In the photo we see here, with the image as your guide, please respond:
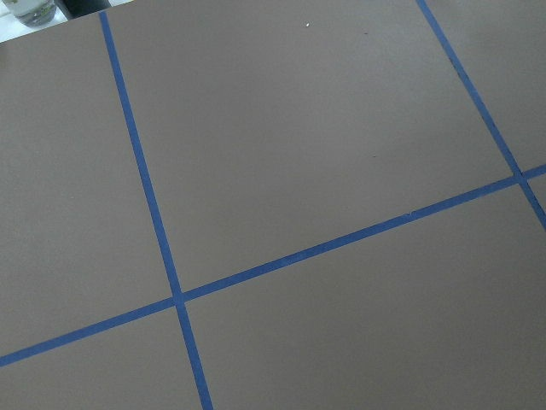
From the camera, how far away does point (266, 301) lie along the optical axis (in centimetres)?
41.6

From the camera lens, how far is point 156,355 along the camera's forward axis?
0.41m

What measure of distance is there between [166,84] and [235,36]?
0.11m

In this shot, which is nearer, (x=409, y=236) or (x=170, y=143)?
(x=409, y=236)

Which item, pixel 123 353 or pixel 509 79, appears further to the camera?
pixel 509 79

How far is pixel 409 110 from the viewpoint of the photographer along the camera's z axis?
472 millimetres

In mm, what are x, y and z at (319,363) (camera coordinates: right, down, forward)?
(46, 156, 397)

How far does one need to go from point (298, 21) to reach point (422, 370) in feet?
1.43

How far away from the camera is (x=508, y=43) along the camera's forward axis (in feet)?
1.62

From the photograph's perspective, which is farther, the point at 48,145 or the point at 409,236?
the point at 48,145

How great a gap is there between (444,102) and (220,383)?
40.4cm

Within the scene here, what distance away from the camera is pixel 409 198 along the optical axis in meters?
0.44

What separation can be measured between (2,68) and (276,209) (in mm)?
406

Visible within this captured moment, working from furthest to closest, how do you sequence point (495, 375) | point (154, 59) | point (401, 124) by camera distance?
1. point (154, 59)
2. point (401, 124)
3. point (495, 375)

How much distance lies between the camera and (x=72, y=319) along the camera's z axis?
420mm

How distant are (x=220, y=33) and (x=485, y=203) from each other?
1.252 feet

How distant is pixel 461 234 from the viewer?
428 mm

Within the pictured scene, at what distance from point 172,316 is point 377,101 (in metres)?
0.34

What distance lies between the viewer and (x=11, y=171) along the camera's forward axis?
0.47 m

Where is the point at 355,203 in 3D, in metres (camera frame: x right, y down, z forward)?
(0.091, -0.004, 0.441)

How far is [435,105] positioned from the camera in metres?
0.47

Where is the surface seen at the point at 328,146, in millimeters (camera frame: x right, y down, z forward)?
(65, -71, 463)

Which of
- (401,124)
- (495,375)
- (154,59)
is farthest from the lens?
(154,59)
